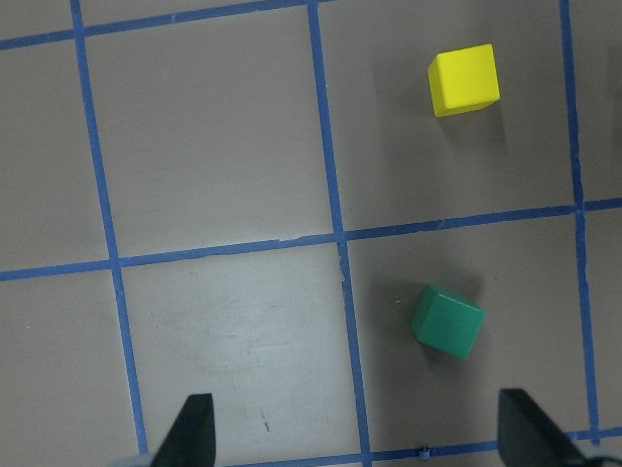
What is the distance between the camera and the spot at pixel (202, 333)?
0.497 meters
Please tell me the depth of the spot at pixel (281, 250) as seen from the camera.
0.485 meters
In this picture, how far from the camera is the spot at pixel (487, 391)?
0.487 meters
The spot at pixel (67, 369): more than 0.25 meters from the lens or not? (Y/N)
Y
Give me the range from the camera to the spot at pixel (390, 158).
0.471 meters
